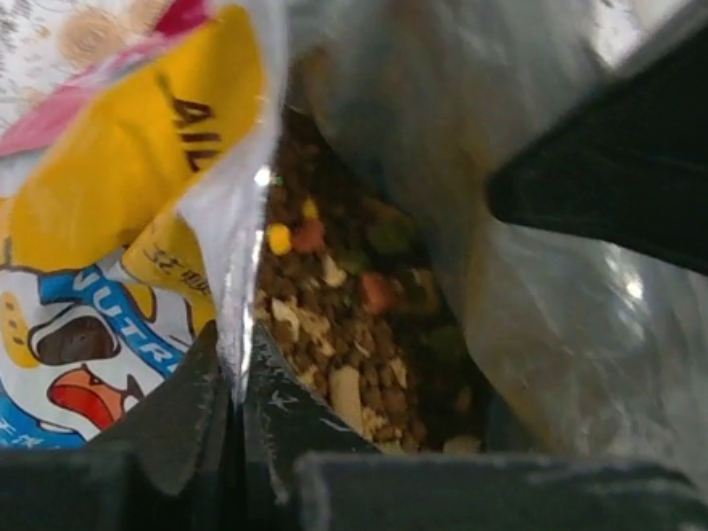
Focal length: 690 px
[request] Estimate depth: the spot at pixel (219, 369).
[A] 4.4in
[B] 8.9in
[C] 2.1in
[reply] A
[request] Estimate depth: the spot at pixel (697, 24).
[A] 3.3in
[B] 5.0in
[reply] B
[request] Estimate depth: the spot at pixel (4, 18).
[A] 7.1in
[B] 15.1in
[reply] B
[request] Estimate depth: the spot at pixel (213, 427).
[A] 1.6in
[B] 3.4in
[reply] B
